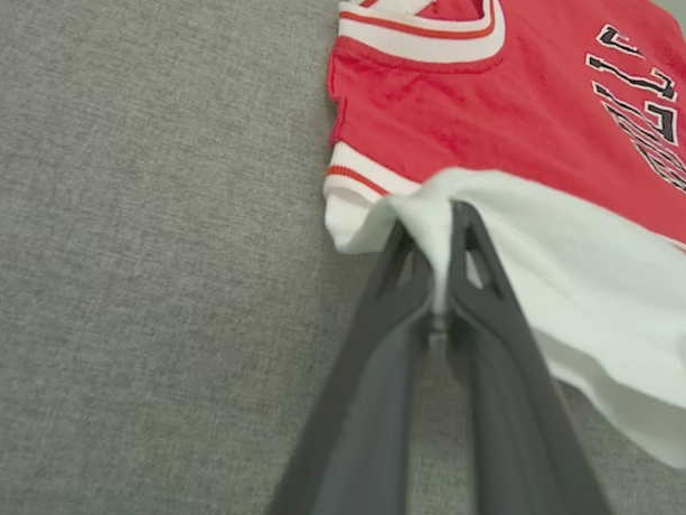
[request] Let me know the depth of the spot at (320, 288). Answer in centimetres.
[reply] 16.8
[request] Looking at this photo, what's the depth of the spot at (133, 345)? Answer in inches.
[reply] 5.8
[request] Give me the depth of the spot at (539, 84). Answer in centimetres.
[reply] 24.6
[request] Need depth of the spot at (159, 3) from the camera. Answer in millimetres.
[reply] 192
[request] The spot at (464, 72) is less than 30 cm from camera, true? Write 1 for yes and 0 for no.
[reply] 1
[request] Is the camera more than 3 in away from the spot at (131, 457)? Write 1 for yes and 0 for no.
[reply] 1
